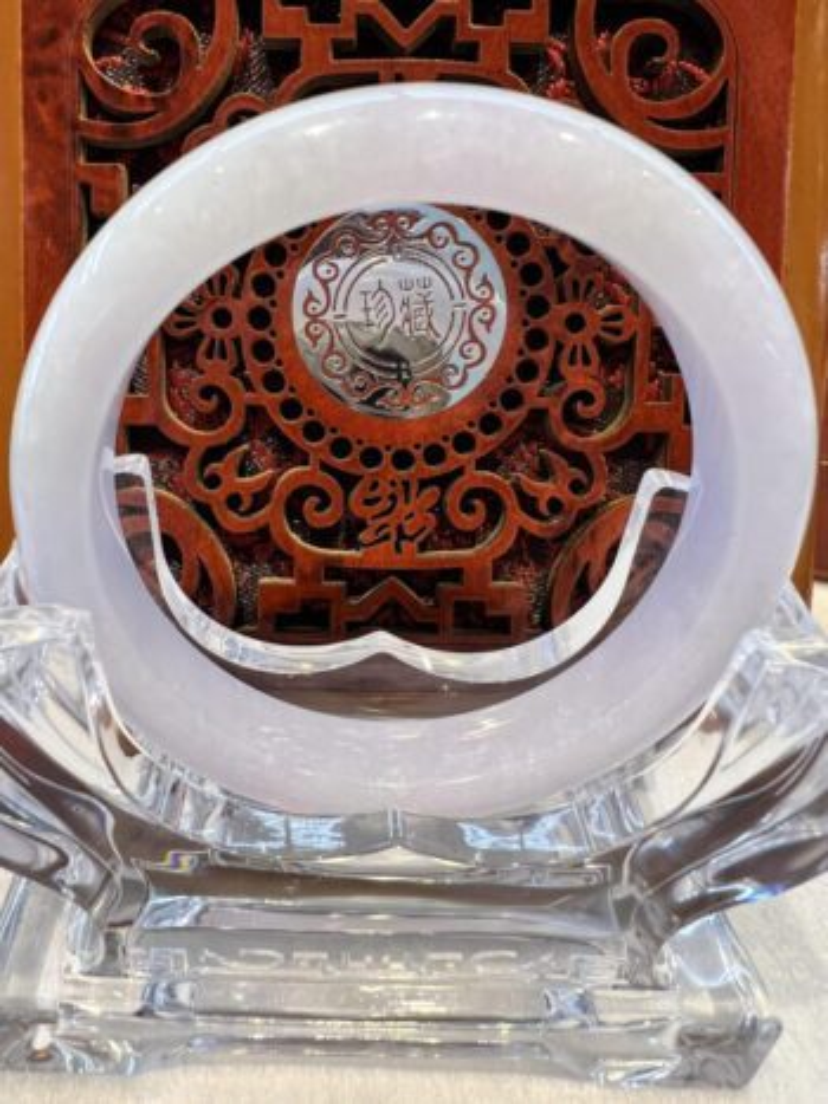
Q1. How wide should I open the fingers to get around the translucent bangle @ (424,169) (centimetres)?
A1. ~7.1 cm

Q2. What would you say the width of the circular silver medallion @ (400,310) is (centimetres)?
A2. ~2.8 cm

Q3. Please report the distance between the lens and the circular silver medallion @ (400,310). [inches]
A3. ~9.8 in

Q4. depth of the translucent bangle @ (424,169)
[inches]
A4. ~6.5 in

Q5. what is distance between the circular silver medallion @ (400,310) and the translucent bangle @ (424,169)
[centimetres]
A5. ~8.3 cm

